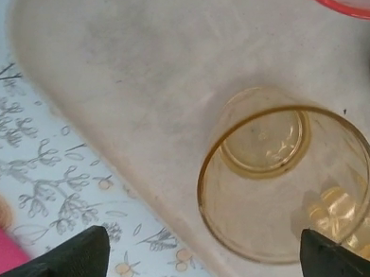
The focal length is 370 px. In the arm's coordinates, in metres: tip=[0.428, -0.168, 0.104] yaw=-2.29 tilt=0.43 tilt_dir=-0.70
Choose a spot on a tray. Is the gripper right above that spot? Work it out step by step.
Tray: pixel (138, 46)
Where the gripper would land: (206, 157)
Gap right in the image ≈ -0.035 m
Gap up in the image ≈ 0.066 m
Image right, in the arm's axes = (cos(yaw), sin(yaw)) = (cos(-2.29), sin(-2.29)) = (-0.659, -0.752)
Image up, in the arm's axes = (-sin(yaw), cos(yaw)) = (0.752, -0.659)
Move = gap right × image right + gap up × image up = -0.035 × (-0.659, -0.752) + 0.066 × (0.752, -0.659) = (0.073, -0.017) m
Target = tip + move = (0.428, -0.168) + (0.073, -0.017) = (0.501, -0.185) m
Distance to move = √(0.073² + (-0.017)²) = 0.075 m
Lined up (within 0.02 m)? 0.075 ≥ 0.02, so no
